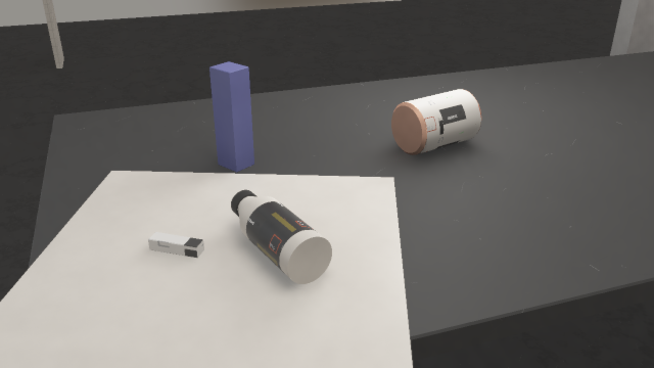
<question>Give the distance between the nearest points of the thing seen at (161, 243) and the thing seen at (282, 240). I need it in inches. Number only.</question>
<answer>1.5</answer>
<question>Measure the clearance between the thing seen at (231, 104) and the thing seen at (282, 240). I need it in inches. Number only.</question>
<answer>4.9</answer>
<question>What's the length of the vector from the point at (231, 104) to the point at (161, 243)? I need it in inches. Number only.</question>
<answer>8.4</answer>
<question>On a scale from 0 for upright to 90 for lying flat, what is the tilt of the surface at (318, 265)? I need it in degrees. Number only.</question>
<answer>0</answer>
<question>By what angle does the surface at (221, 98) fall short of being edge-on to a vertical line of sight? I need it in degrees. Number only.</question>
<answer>0</answer>
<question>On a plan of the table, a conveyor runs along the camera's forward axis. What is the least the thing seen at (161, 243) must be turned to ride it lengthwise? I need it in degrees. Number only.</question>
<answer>74</answer>
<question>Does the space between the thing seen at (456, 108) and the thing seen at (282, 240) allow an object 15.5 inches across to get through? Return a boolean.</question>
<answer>False</answer>
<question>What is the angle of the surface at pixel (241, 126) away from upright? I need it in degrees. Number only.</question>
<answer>0</answer>
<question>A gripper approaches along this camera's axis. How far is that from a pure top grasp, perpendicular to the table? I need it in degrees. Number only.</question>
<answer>63</answer>
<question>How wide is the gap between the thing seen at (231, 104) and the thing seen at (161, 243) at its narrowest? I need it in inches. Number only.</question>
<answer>7.1</answer>
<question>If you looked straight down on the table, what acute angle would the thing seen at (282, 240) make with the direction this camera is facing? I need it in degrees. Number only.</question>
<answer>34</answer>
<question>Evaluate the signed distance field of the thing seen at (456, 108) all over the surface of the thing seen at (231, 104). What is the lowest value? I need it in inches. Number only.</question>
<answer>7.8</answer>
